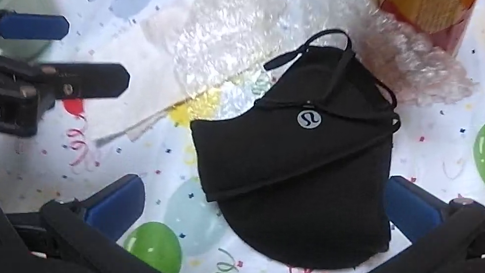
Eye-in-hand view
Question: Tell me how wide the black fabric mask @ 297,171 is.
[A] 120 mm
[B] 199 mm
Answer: [A]

